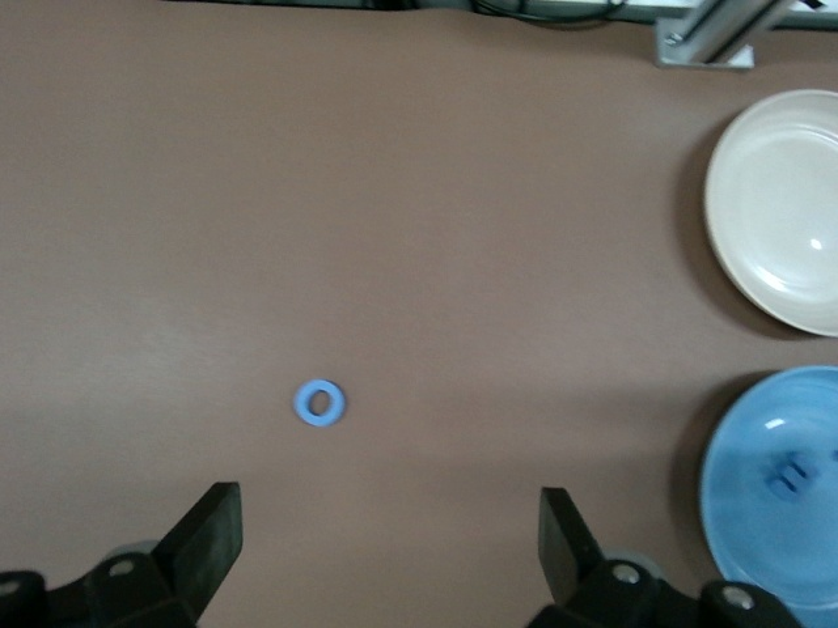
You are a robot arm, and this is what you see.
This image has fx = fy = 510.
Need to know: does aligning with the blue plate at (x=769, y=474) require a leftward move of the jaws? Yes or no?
No
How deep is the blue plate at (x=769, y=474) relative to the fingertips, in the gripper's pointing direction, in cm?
22
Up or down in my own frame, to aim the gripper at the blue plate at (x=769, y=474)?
down
